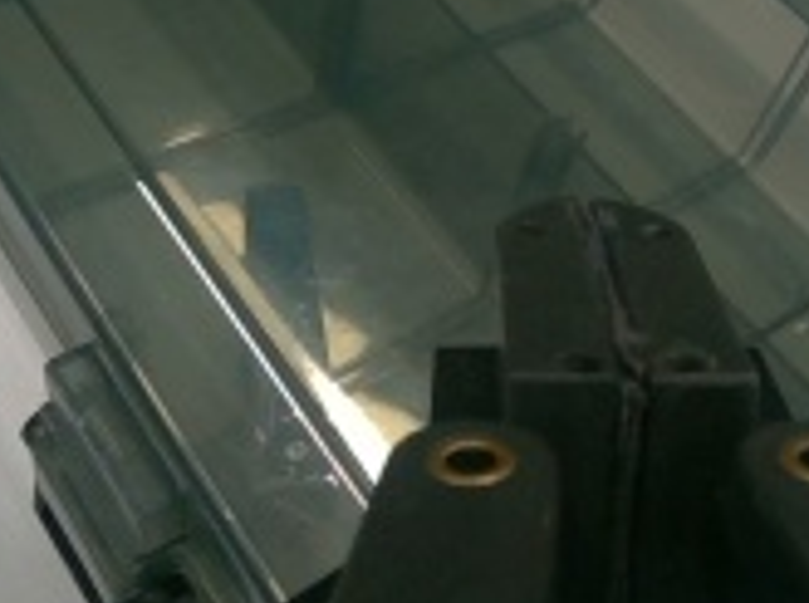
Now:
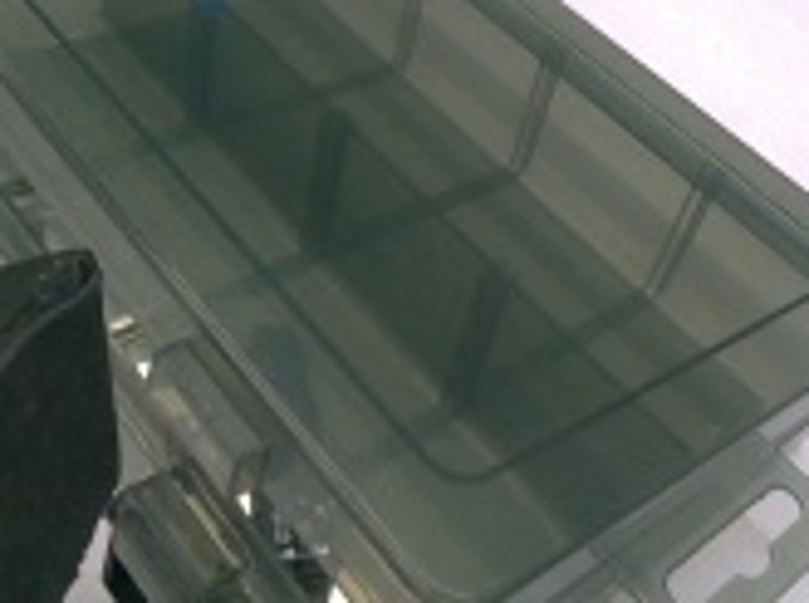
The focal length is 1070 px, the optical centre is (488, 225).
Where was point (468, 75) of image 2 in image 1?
out of view
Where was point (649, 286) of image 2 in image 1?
[743, 154]
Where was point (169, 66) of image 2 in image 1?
out of view
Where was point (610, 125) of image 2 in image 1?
out of view
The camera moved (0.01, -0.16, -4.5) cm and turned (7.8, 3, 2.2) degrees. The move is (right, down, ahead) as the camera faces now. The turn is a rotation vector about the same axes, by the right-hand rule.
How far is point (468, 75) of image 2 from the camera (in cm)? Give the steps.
Match in image 1: out of view, so can't triangulate
Depth by eye: about 27.5 cm
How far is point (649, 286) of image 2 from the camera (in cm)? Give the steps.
Match in image 1: (743, 154)
Lens distortion: small
With the camera's turn undone = (743, 154) rotated by (-7.8, -3, -2.2) degrees = (684, 291)
Shift in x = 684 - 649 = 35 px
Pixels from centre = 684 - 488 = 196 px
Depth = (focal length * move right - pixels from centre * move ahead) / shift = (1070 * 0.01 - 196 * (-4.5)) / 35 = (10.7 - (-882)) / 35 = 892.7 / 35 = 25.5 cm
